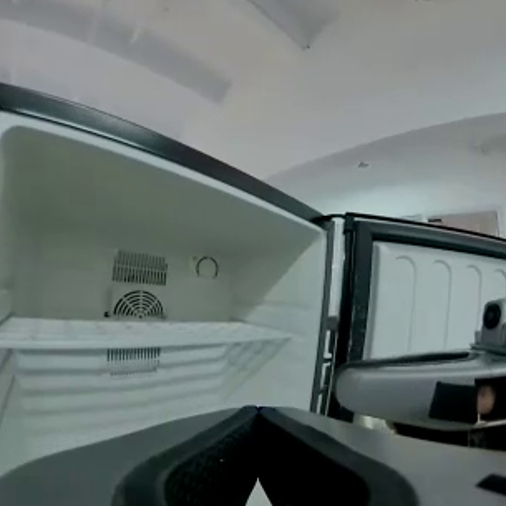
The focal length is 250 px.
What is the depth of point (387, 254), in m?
0.322
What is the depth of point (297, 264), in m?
0.379
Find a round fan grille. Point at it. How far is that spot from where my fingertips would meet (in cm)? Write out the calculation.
Where the fingertips would meet: at (273, 398), depth ≈ 11.0 cm
Round fan grille: at (136, 304), depth ≈ 37.5 cm
Ahead = object depth - fingertip depth = 37.5 - 11.0 = 26.5 cm
Right of the fingertips ≈ -19.7 cm
Down from the fingertips ≈ -2.0 cm
Distance = √(ahead² + right² + down²) = √(26.5² + (-19.7)² + (-2.0)²) = 33.1 cm
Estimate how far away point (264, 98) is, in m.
2.404
